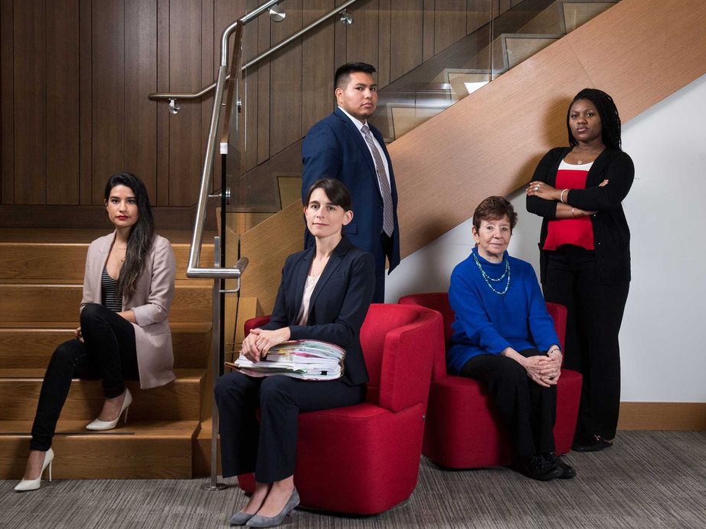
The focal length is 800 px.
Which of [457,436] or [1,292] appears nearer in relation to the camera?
[457,436]

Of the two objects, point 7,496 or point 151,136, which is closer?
point 7,496

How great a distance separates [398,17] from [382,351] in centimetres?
173

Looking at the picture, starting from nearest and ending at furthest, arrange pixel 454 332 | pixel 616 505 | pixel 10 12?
1. pixel 616 505
2. pixel 454 332
3. pixel 10 12

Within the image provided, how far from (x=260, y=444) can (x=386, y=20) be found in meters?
2.26

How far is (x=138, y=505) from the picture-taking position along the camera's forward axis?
9.55 ft

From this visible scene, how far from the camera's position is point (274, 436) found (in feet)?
8.73

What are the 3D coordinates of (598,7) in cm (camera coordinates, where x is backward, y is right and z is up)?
(-402, 123, 129)

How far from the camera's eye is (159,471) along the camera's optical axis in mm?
3219

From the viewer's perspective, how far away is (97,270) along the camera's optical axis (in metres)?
3.48

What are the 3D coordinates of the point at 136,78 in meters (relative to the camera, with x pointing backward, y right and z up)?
(-6.05, -1.64, 1.41)

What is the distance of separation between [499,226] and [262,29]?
4.74 feet

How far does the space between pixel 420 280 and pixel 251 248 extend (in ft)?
2.84

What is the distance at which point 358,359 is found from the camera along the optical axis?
290 centimetres

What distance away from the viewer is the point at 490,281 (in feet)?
11.5

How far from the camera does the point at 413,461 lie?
297 centimetres

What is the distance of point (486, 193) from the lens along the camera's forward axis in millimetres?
3993

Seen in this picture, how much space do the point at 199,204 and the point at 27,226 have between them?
10.9 feet

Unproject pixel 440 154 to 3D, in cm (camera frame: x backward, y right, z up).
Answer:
(-398, 44, 54)

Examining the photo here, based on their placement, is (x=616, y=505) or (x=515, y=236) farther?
(x=515, y=236)

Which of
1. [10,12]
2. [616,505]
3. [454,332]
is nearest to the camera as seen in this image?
[616,505]

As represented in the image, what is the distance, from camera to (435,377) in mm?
3411

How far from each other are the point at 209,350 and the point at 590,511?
6.09 ft
